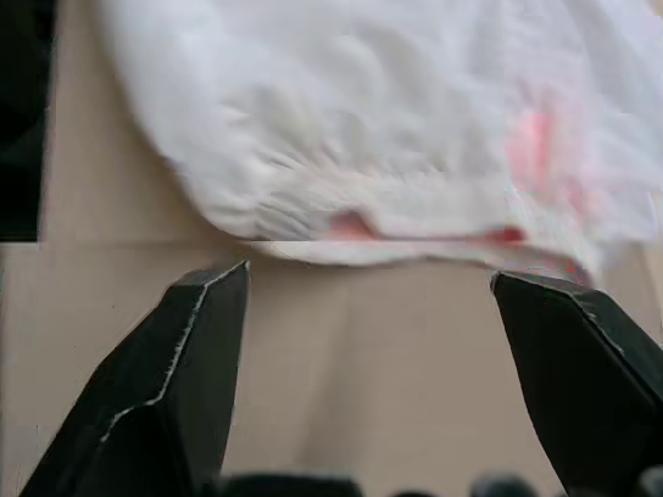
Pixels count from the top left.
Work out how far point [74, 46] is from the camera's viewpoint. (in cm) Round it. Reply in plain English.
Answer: The estimated depth of point [74, 46] from the camera is 14 centimetres.
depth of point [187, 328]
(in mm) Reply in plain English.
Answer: The z-distance from the camera to point [187, 328] is 67 millimetres.
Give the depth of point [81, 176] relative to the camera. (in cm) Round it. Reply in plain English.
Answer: Point [81, 176] is at a depth of 14 centimetres.
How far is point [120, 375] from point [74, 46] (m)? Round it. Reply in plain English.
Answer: distance from point [120, 375] to point [74, 46] is roughly 0.12 metres
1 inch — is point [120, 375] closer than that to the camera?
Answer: no
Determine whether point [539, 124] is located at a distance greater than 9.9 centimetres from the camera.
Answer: yes
